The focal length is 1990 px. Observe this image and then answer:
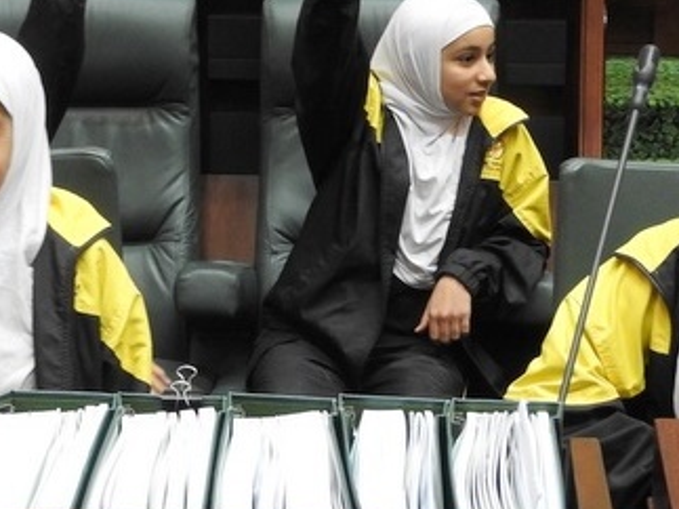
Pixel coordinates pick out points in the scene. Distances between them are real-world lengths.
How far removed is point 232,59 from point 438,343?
2.17ft

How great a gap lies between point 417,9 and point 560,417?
1.54 m

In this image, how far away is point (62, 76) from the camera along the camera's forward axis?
2.80 m

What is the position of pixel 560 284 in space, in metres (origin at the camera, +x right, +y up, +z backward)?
(0.28, -0.04, -2.56)

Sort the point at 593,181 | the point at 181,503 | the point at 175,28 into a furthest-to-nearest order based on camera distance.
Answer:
the point at 175,28
the point at 593,181
the point at 181,503

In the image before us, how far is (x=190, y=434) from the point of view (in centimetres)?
143

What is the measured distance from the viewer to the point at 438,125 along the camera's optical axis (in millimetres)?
2976

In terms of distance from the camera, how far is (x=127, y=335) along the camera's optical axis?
2.29m

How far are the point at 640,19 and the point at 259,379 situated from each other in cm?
193

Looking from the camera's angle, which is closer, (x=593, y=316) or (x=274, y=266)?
(x=593, y=316)

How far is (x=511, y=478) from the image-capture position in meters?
1.37

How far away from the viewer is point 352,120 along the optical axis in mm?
2899

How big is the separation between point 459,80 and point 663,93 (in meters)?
1.27

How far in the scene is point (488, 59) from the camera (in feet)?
9.76

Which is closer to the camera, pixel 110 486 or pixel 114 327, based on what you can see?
pixel 110 486

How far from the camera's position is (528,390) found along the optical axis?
6.80 ft

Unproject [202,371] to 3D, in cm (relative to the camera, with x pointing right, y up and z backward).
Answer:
(-20, -17, -298)

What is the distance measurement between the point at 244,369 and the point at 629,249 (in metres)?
0.97

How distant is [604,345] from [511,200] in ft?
3.00

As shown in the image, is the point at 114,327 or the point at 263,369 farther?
the point at 263,369

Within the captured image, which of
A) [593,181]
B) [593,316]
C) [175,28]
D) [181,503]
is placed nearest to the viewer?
[181,503]

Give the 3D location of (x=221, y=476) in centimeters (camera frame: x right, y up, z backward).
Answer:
(-8, -15, -136)

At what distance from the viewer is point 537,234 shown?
2.95 meters
